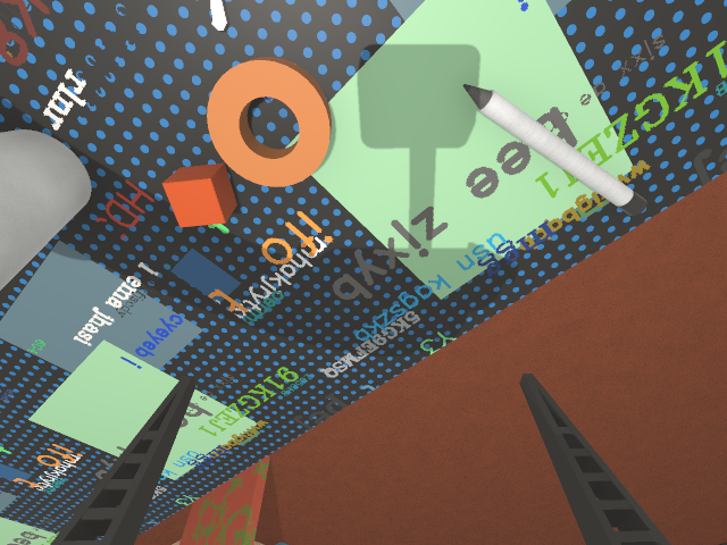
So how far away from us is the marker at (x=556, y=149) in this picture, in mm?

219 millimetres.

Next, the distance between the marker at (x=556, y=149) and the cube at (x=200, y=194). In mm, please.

205 millimetres.

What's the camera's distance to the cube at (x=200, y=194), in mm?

213 millimetres.

